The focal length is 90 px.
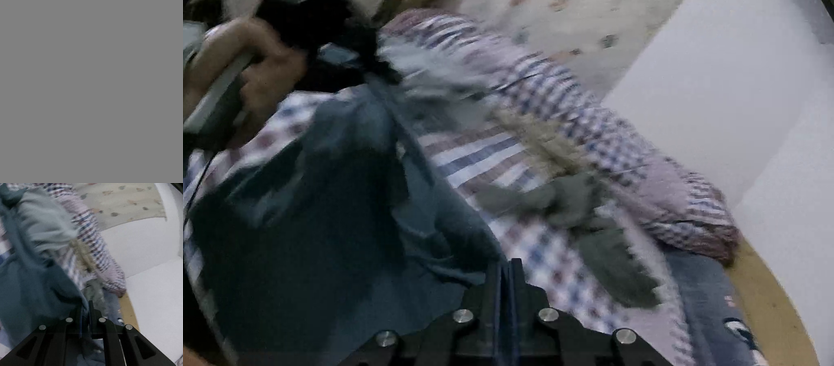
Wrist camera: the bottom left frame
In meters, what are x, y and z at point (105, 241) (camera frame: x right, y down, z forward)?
(0.224, -0.495, 1.251)

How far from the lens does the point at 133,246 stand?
4.338 feet

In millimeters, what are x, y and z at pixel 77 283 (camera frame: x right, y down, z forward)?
(-68, 44, 434)

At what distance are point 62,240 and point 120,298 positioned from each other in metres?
1.400

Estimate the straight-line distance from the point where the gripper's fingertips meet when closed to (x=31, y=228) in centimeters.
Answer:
21.8

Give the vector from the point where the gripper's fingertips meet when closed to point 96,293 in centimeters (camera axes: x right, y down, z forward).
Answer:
(3.8, 5.7, 34.3)

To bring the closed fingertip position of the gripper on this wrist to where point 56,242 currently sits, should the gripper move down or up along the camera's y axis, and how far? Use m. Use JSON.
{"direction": "up", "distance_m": 0.131}

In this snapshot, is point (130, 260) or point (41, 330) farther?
point (130, 260)

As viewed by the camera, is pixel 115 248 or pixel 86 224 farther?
pixel 115 248

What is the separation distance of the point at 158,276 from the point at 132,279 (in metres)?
0.624

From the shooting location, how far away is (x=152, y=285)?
136.3cm

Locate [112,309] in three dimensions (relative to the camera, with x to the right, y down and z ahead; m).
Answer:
(0.265, 0.435, 1.008)

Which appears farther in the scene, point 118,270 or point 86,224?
point 118,270

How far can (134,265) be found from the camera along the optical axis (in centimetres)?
155.9

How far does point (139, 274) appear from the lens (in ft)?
5.464

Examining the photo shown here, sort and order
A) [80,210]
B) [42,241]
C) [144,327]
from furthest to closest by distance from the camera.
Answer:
[144,327], [80,210], [42,241]

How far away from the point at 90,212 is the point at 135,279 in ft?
4.835

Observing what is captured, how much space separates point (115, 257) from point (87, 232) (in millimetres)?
855

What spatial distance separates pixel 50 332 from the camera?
0.058m

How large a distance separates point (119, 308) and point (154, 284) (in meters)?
0.917

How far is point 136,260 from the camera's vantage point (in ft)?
4.896

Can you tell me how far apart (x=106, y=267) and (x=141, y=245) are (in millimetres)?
926

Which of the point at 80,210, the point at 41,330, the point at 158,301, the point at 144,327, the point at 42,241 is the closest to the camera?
the point at 41,330

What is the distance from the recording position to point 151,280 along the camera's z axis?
144.2 centimetres

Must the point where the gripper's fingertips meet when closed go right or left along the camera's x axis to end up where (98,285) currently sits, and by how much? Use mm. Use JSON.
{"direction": "right", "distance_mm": 54}

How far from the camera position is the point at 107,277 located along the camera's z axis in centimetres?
101.6

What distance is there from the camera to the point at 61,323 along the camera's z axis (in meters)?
0.070
